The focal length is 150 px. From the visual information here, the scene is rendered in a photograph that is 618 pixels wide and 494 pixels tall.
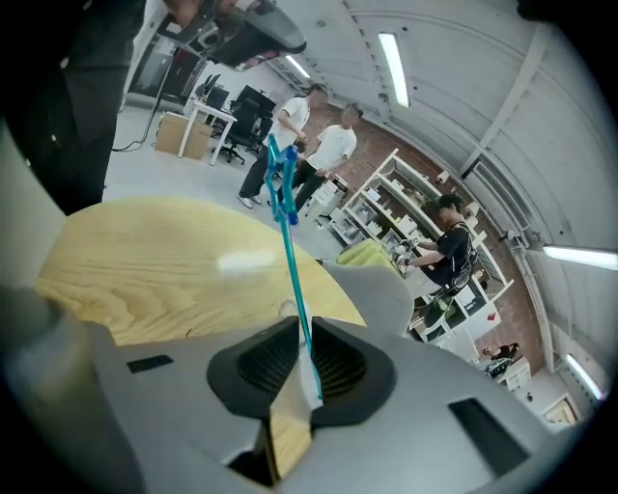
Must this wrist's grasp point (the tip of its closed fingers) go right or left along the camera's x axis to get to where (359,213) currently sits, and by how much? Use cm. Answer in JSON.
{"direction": "right", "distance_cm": 99.9}

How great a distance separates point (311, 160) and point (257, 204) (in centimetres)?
96.4

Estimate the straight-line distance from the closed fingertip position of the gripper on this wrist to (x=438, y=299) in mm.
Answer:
1610

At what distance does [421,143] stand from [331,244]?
3.033 metres

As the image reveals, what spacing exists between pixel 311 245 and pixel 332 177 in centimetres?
207.0

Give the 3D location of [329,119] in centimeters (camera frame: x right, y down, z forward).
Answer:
(65.5, -375.3, 353.5)

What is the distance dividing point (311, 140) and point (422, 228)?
388.1 cm

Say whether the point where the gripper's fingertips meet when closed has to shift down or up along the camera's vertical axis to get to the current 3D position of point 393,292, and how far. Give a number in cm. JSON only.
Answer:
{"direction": "down", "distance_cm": 14.6}

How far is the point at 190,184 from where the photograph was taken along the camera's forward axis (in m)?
1.355

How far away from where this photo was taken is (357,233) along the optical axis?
9.018ft

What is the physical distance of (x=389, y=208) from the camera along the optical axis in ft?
9.294

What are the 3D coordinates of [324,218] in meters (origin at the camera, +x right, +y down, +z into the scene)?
(0.419, -0.649, 3.512)

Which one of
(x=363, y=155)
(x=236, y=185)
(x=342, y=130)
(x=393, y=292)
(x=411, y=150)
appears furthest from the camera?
(x=363, y=155)

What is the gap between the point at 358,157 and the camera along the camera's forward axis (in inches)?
127.50

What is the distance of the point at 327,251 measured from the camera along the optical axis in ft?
7.779

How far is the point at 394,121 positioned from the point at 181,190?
4.454m

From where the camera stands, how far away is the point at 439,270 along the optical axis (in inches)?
38.49

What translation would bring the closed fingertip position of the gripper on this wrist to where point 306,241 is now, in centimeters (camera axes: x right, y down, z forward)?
(-1.0, -10.4, 206.7)

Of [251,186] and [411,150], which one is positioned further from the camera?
[411,150]

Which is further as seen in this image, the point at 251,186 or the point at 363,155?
the point at 363,155

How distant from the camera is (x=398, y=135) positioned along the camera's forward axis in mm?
2582

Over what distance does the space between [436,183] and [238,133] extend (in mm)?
4005

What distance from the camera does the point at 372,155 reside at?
3047mm

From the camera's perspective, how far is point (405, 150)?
2.607 metres

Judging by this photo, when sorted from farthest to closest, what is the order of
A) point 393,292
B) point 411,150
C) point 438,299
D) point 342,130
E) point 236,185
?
1. point 411,150
2. point 236,185
3. point 342,130
4. point 438,299
5. point 393,292

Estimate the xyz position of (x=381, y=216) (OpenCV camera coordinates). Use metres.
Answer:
(1.518, -0.585, 2.782)

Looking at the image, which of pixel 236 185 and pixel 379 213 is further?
pixel 379 213
